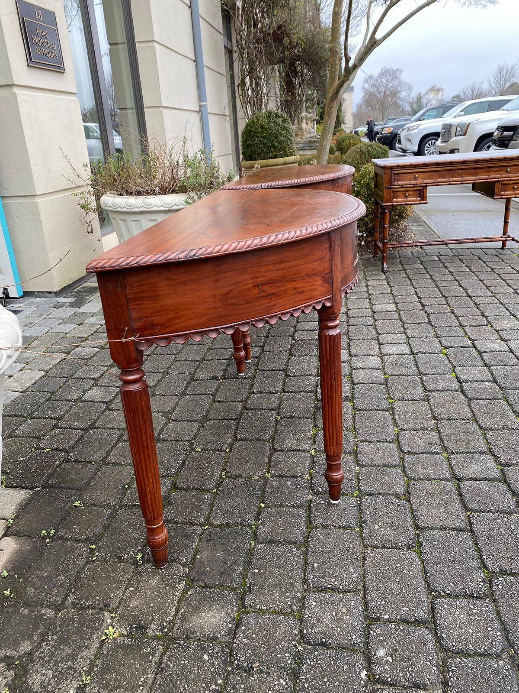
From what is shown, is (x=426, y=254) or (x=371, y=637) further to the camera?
(x=426, y=254)

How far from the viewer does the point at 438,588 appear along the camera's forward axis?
156 cm

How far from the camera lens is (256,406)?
8.85ft

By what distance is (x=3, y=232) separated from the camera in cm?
430

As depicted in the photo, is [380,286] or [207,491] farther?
[380,286]

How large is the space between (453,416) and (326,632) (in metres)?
1.39

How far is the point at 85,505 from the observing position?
6.63 ft

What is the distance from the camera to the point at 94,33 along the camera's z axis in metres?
5.43

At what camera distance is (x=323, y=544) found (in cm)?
175

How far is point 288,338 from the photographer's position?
3.56m

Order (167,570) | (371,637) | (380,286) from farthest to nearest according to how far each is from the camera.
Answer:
1. (380,286)
2. (167,570)
3. (371,637)

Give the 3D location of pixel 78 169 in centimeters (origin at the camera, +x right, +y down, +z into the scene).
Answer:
(-173, -170, 489)

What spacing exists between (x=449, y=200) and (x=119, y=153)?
5.88 metres

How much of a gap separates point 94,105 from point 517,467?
18.2ft

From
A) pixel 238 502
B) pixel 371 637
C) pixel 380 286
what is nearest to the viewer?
pixel 371 637

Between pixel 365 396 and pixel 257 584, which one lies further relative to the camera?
pixel 365 396

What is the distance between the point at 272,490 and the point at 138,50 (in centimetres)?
590

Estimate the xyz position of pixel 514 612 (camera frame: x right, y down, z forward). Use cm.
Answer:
(73, 76, 146)

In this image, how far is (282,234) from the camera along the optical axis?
1.44 meters

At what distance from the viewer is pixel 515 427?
236 cm

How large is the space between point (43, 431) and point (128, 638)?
137 cm

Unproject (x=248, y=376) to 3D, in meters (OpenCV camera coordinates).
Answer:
(-0.06, 0.18, 3.04)

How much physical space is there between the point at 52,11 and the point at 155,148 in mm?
1360
